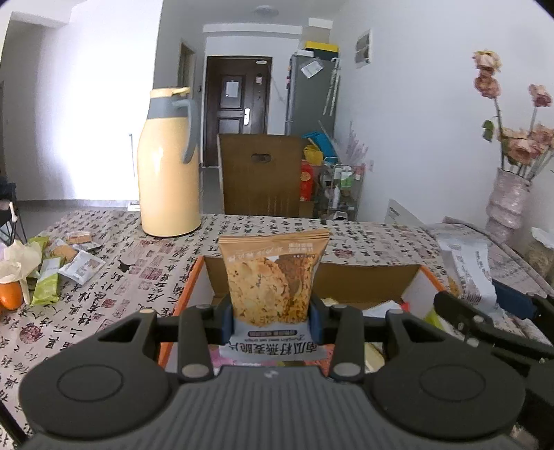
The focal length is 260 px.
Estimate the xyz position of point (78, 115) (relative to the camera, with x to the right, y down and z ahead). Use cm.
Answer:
(-223.0, -126.6, 209.8)

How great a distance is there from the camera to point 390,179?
1.544m

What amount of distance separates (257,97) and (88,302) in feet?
15.109

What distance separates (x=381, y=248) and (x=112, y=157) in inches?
111.44

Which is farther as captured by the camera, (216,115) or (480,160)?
(216,115)

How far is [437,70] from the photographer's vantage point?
0.936 metres

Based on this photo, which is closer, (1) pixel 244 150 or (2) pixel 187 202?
(2) pixel 187 202

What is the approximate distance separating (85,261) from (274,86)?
14.867 feet

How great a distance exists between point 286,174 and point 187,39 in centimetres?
318.2

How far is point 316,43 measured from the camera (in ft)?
8.438

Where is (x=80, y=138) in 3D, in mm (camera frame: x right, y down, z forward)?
(-2236, -1013, 2207)

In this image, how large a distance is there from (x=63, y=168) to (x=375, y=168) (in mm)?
3381

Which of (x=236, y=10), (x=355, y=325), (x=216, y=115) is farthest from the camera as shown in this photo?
(x=216, y=115)

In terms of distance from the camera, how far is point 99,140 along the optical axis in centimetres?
225.8

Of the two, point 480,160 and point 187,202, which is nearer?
point 187,202

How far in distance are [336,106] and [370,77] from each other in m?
0.995

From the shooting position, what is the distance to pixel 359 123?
2087 mm

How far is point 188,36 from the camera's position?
110.74 inches

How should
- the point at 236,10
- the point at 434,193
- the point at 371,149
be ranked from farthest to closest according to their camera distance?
the point at 236,10 → the point at 371,149 → the point at 434,193

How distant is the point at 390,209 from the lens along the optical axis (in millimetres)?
1504

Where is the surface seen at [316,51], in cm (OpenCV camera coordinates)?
(47.4, -207.7, 256.5)

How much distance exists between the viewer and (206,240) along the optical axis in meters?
0.516

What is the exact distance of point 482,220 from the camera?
0.752m
